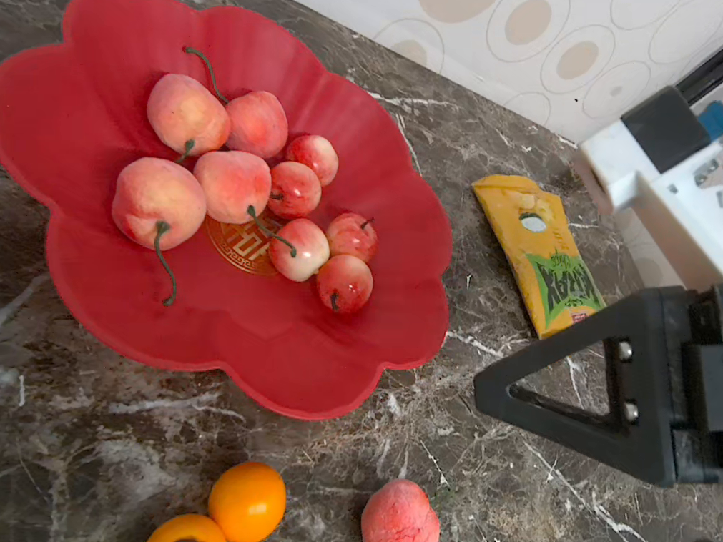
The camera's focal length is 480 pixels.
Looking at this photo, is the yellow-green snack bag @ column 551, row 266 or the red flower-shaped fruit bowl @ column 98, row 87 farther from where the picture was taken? Looks like the yellow-green snack bag.
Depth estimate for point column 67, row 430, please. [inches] Approximately 9.0 inches.
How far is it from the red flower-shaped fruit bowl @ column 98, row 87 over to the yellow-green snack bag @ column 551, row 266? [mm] 400 millimeters
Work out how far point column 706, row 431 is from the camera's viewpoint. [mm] Maybe 140 millimeters.
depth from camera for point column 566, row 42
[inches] About 23.5 inches.
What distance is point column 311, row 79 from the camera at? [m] Somewhere near 0.362 meters.
